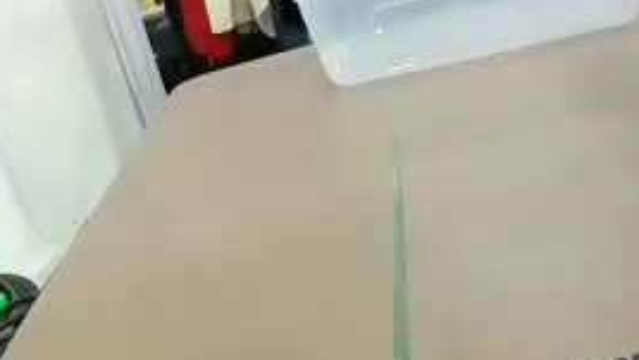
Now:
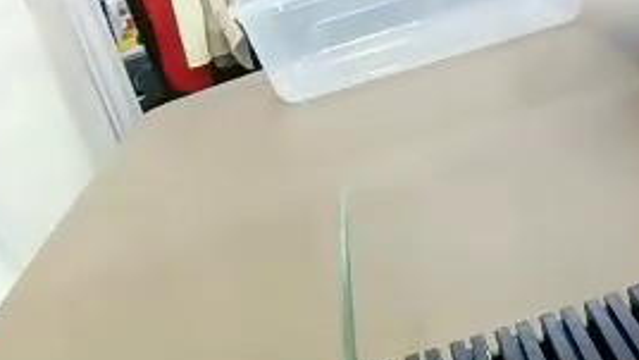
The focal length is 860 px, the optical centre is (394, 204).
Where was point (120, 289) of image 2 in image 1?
[182, 277]
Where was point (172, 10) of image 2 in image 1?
out of view
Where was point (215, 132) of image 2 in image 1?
[262, 110]
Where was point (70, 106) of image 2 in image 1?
[90, 65]
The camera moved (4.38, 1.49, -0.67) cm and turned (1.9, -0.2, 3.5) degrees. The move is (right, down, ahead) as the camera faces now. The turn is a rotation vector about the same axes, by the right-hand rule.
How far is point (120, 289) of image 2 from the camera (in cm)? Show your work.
Same point in image 1: (182, 277)
Lens distortion: too large to triangulate
Depth by eye ≈ 47.8 cm
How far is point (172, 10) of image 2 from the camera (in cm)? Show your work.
Same point in image 1: out of view, so can't triangulate
Depth by eye ≈ 202.4 cm
